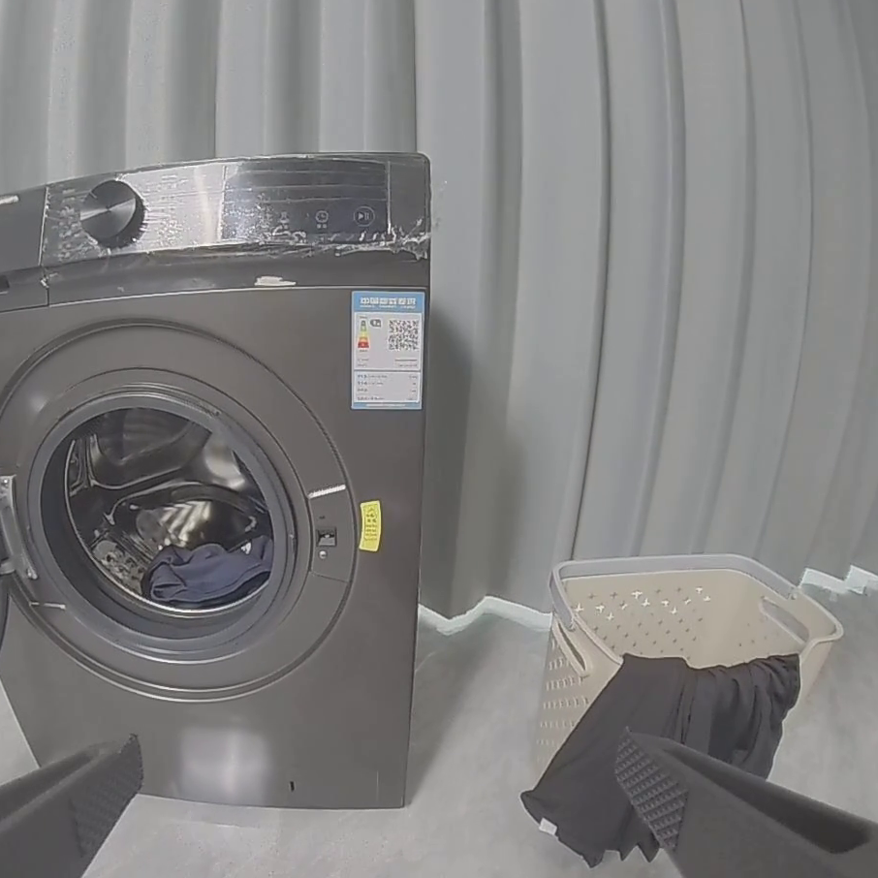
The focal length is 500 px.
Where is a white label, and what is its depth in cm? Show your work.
Location: (385, 318)
Edge pixels: (386, 408), (388, 290)
Size in pixels = √((388 − 386)² + (408 − 290)²) = 118 px
True size ≈ 11.0 cm
Distance = focal length × true size / size in pixels = 500 × 11.0 / 118 = 46.6 cm
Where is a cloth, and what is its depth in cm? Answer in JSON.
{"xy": [721, 710], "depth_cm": 46.6}
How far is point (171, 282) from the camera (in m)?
0.435
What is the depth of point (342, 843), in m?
0.634
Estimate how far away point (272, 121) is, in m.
0.806
